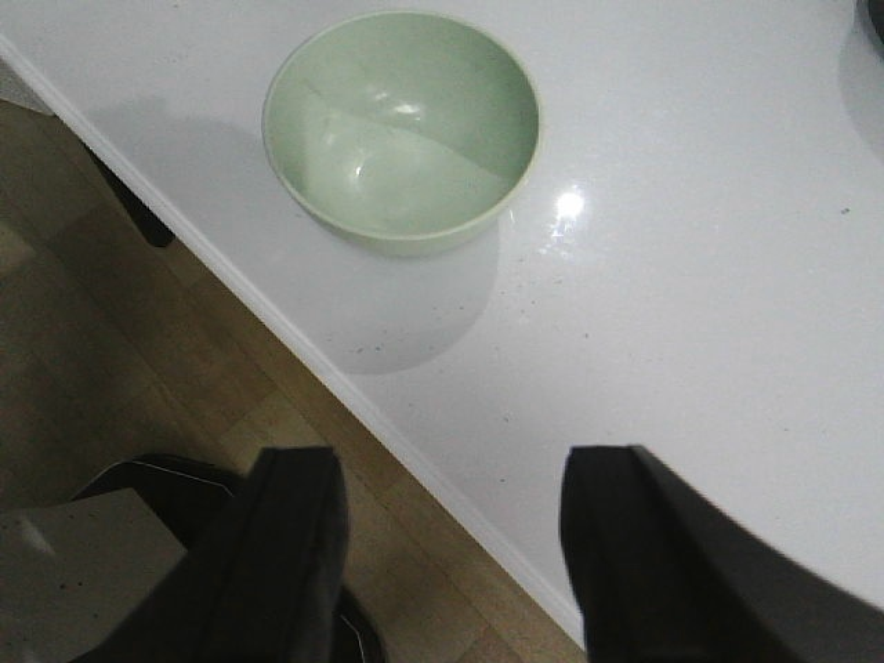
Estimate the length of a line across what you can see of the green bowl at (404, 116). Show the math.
Real size ≈ 12.7 cm
Edge pixels: (287, 58), (512, 193)
Apparent size = sqrt((512 - 287)^2 + (193 - 58)^2) = 262 px
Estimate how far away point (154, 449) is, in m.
1.097
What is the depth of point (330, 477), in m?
0.102
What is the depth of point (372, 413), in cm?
33.5
